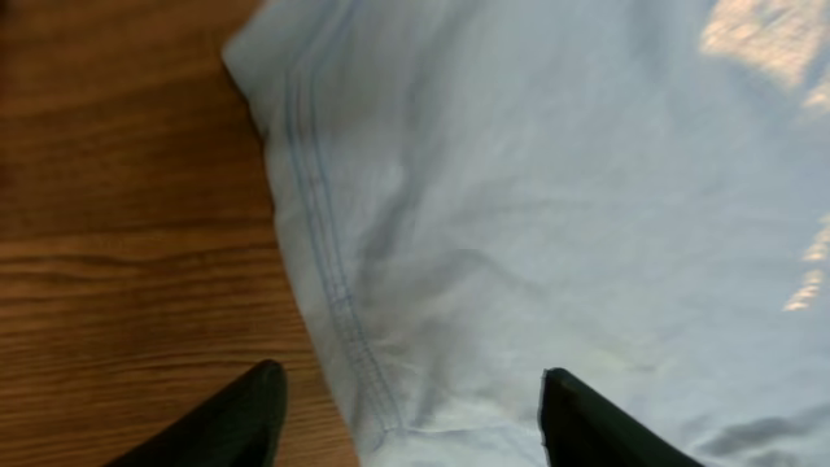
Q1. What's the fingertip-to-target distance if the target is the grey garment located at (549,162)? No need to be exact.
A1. 10 centimetres.

